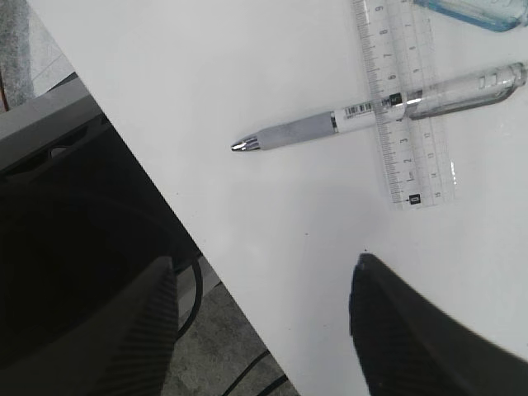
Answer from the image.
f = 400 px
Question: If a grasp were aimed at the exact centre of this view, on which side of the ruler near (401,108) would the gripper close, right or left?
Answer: left

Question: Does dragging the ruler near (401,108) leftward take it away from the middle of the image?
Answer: no

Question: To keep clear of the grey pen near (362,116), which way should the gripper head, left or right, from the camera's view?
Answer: left

